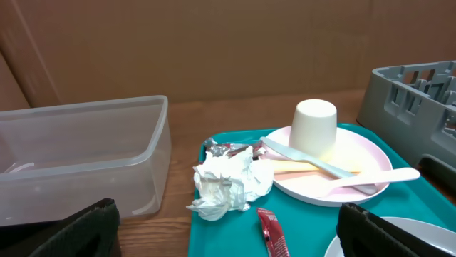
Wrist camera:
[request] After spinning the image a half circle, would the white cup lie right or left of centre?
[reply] Left
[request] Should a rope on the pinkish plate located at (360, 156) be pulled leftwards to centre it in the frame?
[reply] Yes
